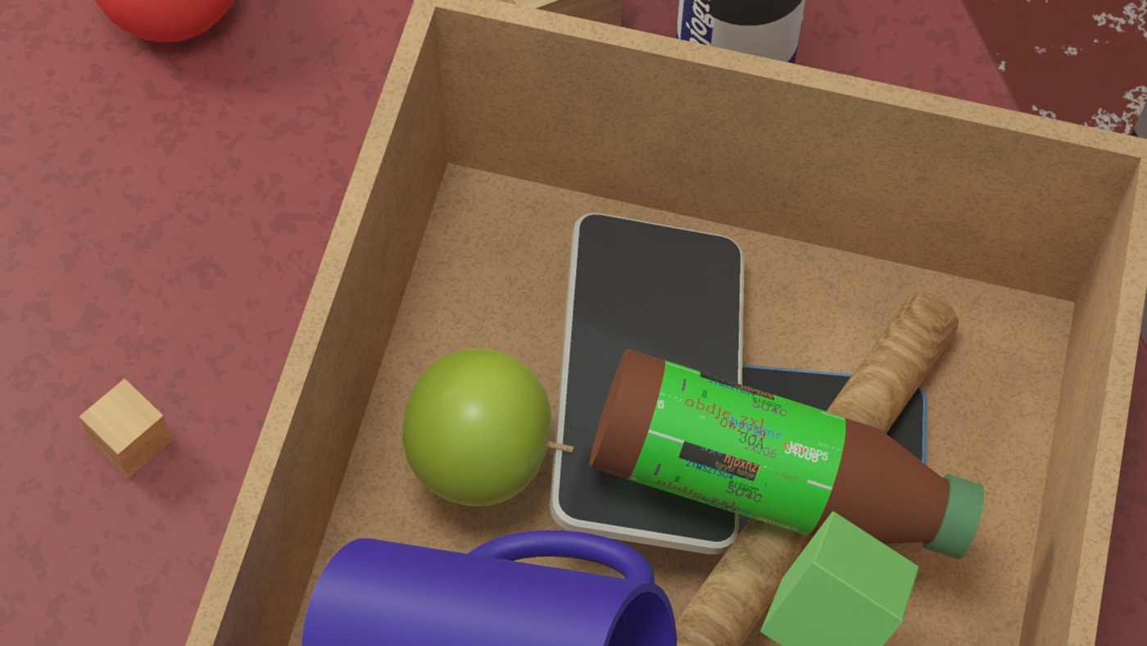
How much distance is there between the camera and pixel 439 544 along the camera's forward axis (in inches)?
34.15

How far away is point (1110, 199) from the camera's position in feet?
2.785

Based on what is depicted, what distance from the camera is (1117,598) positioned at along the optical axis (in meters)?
0.863

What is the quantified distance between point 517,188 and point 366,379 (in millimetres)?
121

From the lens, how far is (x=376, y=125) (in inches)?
32.39

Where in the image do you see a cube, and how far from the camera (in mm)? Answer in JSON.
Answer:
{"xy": [841, 591], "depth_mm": 723}

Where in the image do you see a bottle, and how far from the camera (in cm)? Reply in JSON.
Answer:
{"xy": [775, 459], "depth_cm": 78.5}

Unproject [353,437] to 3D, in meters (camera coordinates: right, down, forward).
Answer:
(-0.091, 0.047, 0.882)

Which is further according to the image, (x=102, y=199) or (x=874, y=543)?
(x=102, y=199)

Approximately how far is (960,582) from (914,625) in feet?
0.089

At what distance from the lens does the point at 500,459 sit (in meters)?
0.810

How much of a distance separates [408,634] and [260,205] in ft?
0.964

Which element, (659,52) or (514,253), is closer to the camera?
(659,52)

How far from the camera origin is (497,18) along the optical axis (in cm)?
84.7

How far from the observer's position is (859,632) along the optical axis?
28.63 inches

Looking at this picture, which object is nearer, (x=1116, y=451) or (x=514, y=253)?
(x=1116, y=451)

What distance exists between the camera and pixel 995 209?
0.876 meters

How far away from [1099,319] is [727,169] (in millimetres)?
168

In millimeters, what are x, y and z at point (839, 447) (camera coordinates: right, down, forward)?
(98, 46, 789)
